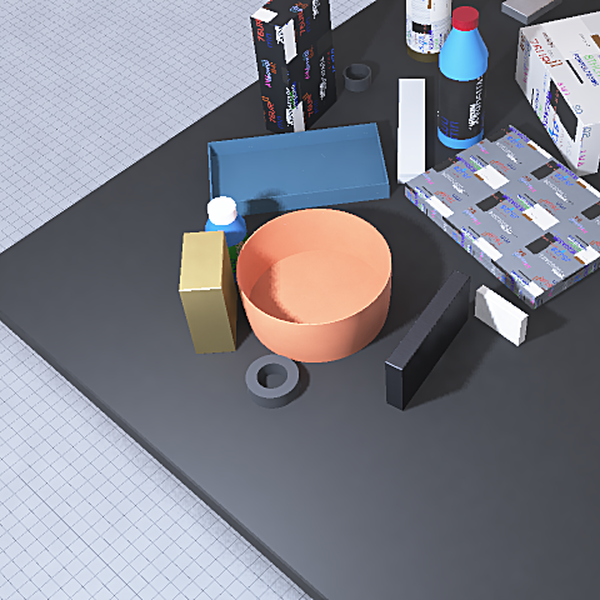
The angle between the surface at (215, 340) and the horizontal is 90 deg.
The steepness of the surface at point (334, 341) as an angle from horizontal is 86 deg.
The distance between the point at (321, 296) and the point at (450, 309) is 161 mm.
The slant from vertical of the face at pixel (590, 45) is 90 deg.
